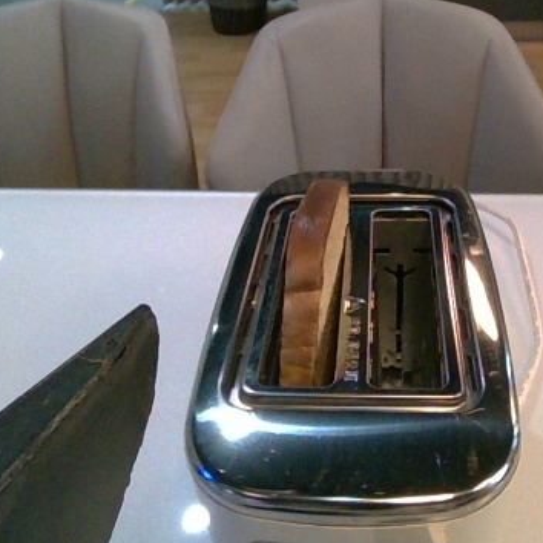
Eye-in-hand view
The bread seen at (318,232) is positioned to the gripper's left.
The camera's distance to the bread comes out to 31.1cm.
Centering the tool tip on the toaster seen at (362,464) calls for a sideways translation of 0.6cm to the left.
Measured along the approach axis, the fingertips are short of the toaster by 8.7cm.
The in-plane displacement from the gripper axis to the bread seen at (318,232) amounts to 2.8cm to the left and 10.3cm down.
